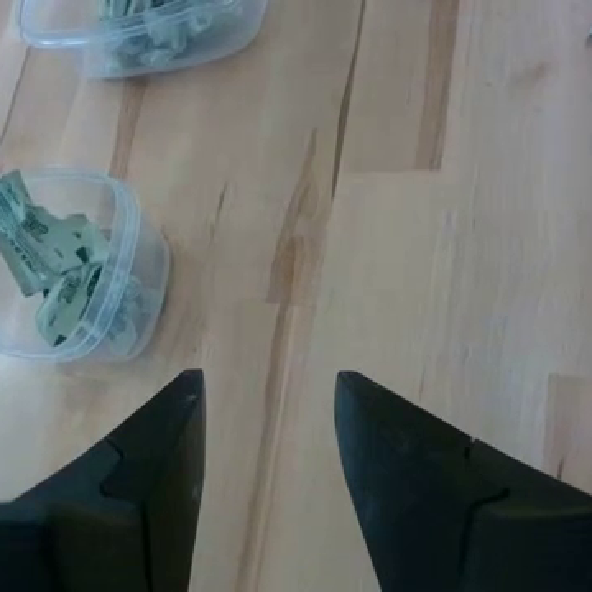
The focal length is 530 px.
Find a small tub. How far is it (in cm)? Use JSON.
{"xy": [183, 33], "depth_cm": 28.8}
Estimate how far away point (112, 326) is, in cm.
22.5
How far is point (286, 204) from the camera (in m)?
0.247
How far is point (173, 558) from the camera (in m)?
0.074
